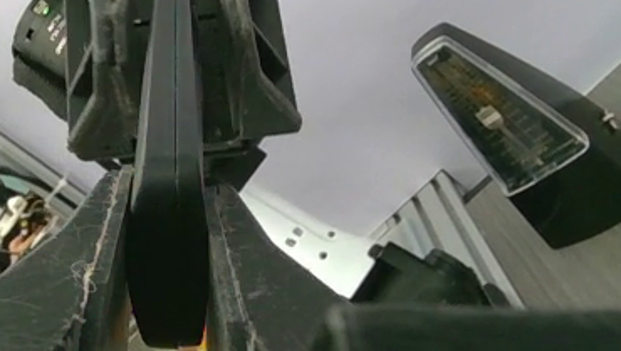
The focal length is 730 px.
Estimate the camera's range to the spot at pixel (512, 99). 59.3 cm.
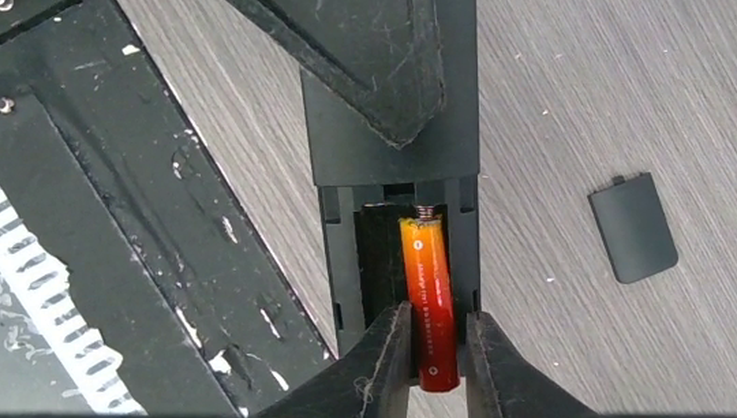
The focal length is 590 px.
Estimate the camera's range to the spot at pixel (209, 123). 34.0 cm.
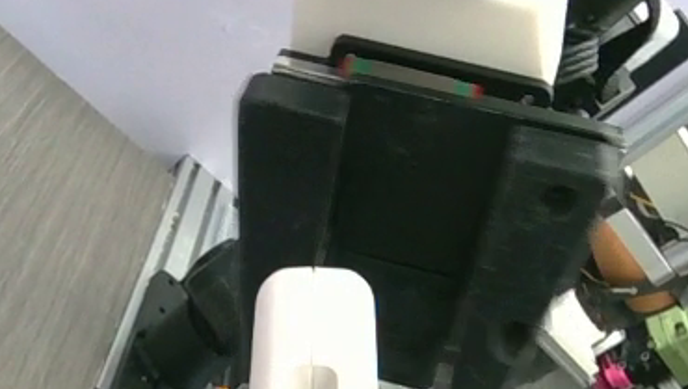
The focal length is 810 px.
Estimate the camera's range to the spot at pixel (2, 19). 79.2 cm.
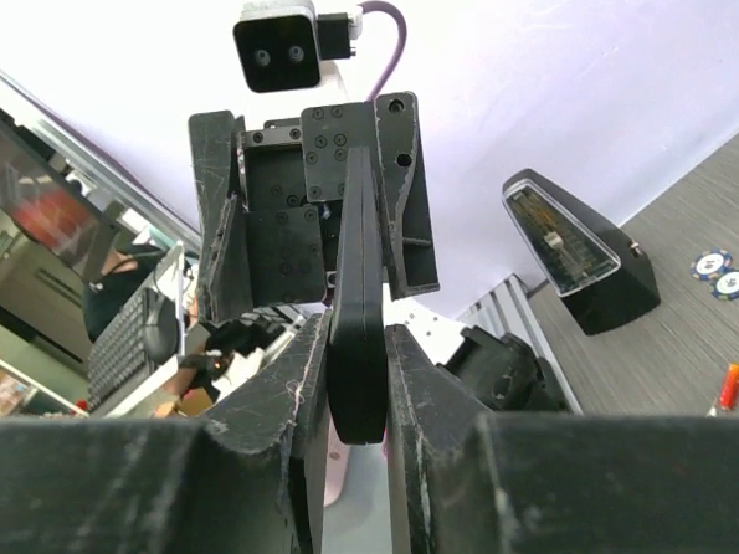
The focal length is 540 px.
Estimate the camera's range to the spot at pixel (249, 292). 24.3 cm.
